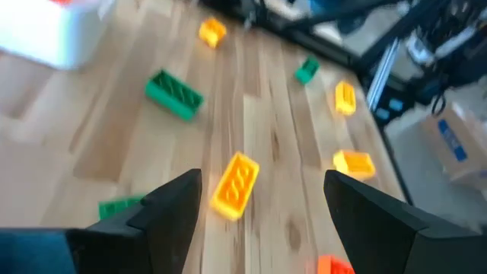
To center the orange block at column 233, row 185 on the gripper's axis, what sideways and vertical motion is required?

It's 2.2 centimeters left and 7.9 centimeters down in the gripper's frame.

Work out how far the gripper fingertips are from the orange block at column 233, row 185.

Looks like 15.4 centimeters.

